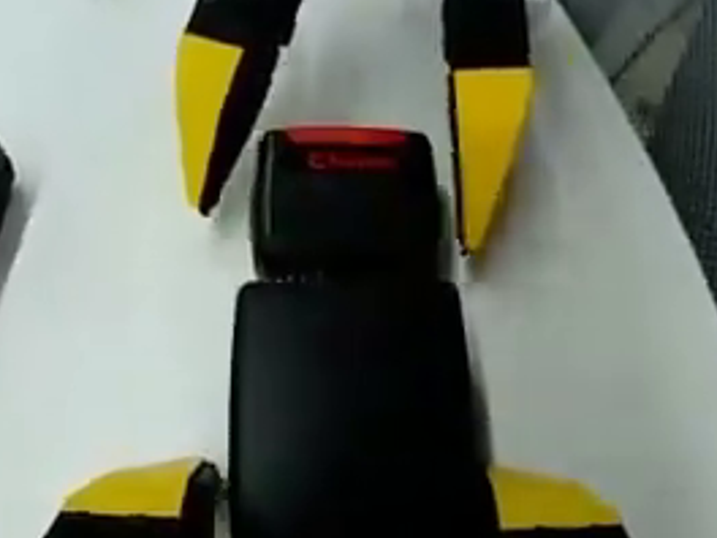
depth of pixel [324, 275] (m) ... 0.14
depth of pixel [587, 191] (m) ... 0.18
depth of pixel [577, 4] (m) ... 0.27
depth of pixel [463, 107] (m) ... 0.14
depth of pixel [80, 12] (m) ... 0.23
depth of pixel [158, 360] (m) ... 0.14
